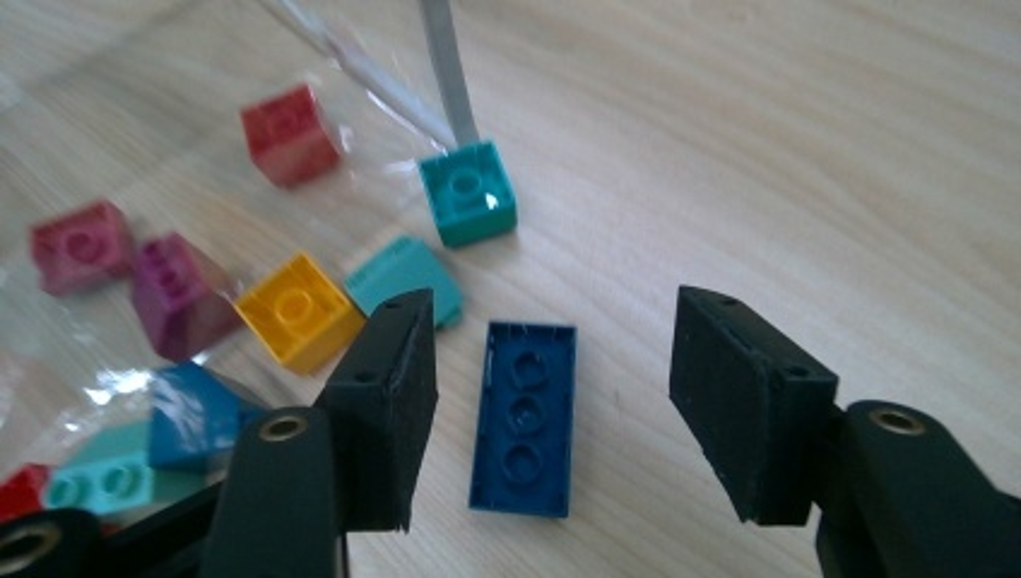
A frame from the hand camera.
**Question:** Would you mind estimating how wide the blue brick is?
[A] 3.2 cm [B] 1.7 cm [C] 5.9 cm [D] 10.9 cm
**Answer:** A

**Question:** Actual length of the blue brick, please.
[A] 2.1 cm [B] 3.6 cm [C] 6.2 cm
**Answer:** C

**Question:** Which sits closer to the camera, the bag or the blue brick, in this frame?
[A] the bag [B] the blue brick
**Answer:** B

